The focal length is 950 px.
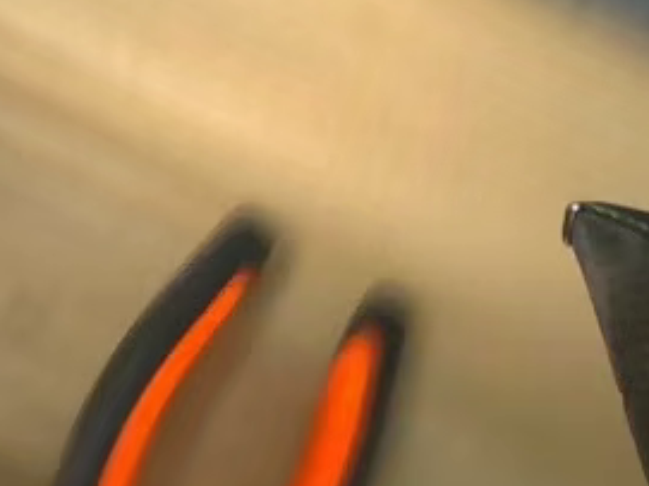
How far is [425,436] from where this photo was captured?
0.20 metres

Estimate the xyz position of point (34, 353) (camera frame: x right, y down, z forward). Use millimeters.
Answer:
(-58, 23, 188)

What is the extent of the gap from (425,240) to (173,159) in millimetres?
61

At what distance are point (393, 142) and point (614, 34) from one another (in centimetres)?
7.8

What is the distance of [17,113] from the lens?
20.8cm

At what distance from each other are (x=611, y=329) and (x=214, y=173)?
0.414ft

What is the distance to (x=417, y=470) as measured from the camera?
196 millimetres

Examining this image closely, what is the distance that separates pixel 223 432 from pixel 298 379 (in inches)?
0.75

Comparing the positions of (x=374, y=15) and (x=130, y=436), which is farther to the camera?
(x=374, y=15)

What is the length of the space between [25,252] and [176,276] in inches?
1.31

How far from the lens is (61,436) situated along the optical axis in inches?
7.19

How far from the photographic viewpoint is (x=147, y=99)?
22.0cm

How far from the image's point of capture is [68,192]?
0.20 m

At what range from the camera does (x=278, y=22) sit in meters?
0.24

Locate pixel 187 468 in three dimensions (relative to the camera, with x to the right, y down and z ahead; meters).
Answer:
(-0.027, 0.044, 0.187)

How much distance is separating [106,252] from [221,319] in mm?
30

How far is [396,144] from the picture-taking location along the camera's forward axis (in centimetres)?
23.7

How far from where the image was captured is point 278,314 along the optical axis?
20.5 centimetres

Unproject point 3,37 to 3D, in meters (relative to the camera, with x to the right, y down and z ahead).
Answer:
(-0.076, -0.049, 0.214)
